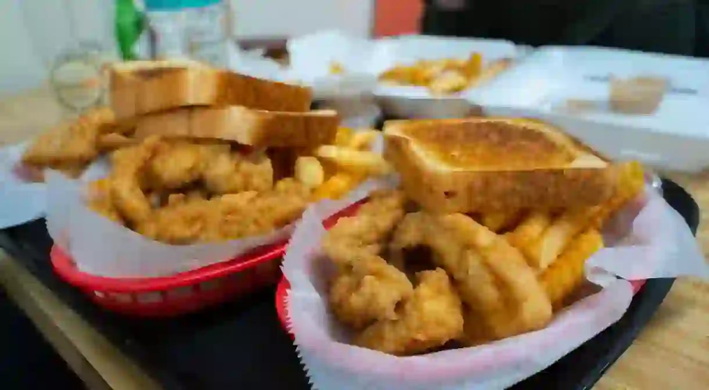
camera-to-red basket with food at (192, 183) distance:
569 millimeters
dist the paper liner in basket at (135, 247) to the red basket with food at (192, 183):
85 millimeters
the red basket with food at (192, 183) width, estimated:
153 millimeters
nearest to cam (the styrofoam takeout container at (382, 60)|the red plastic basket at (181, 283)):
the red plastic basket
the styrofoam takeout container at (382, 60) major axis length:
251 millimeters
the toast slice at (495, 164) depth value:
513 millimeters
